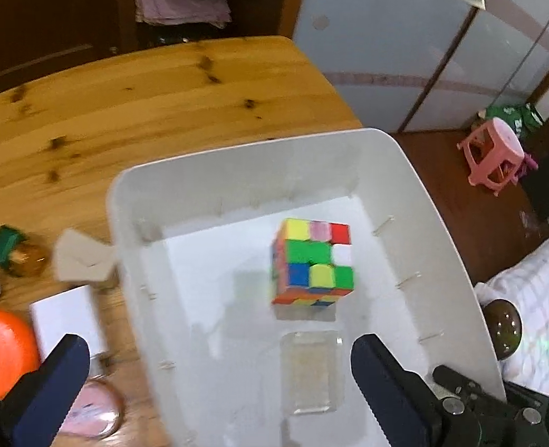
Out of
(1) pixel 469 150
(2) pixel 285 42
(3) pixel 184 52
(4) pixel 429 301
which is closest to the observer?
(4) pixel 429 301

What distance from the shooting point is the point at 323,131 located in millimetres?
389

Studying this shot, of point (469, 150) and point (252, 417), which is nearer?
point (252, 417)

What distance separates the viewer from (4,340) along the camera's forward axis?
0.164 m

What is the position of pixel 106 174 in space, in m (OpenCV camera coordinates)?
(-0.168, -0.052, 0.295)

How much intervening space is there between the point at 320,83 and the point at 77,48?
1199 millimetres

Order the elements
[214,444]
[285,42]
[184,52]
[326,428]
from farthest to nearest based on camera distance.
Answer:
[285,42], [184,52], [326,428], [214,444]

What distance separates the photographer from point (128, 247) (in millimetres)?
203

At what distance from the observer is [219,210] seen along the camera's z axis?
0.944ft

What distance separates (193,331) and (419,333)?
0.213 m

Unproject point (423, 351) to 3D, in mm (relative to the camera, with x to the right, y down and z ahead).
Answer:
(151, 119, 277)

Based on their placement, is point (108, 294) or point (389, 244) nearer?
point (108, 294)

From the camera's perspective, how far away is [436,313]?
0.260 metres

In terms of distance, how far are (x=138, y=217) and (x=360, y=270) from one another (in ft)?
0.686

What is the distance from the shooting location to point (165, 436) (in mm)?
201

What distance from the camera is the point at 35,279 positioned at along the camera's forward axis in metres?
0.229

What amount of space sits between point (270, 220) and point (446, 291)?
6.93 inches

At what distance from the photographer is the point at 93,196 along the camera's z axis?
0.923 ft

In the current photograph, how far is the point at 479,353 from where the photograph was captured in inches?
8.48

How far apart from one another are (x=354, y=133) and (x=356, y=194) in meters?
0.085

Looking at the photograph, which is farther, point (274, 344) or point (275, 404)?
point (274, 344)

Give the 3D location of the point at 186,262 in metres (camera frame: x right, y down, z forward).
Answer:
(-0.075, 0.034, 0.270)

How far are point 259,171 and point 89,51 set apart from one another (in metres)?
1.325
